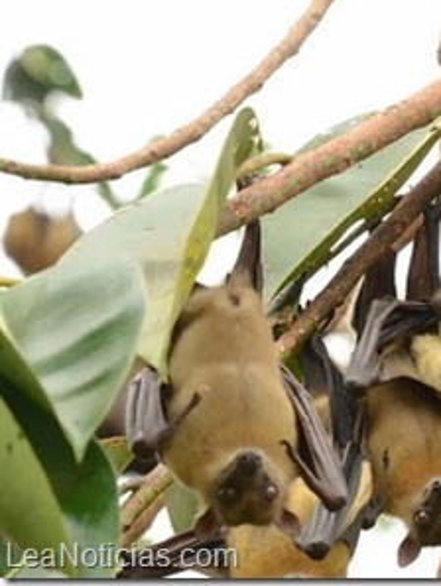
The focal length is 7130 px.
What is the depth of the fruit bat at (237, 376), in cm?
465.8
